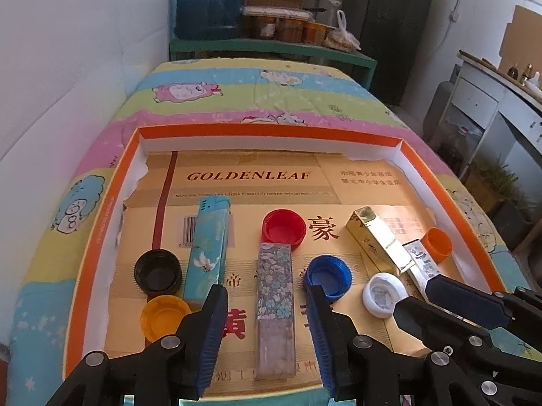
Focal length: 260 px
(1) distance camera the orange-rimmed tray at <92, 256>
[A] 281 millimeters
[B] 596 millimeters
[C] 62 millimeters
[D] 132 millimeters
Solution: D
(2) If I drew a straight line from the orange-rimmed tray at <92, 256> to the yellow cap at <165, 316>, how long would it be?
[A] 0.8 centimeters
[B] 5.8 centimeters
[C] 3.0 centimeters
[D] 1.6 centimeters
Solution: B
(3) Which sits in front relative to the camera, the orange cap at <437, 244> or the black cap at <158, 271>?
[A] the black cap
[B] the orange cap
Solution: A
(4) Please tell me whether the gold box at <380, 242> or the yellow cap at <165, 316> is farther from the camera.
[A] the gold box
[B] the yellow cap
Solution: A
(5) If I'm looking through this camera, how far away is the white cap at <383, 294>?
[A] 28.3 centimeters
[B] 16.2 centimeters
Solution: B
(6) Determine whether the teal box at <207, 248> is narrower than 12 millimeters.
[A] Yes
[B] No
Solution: B
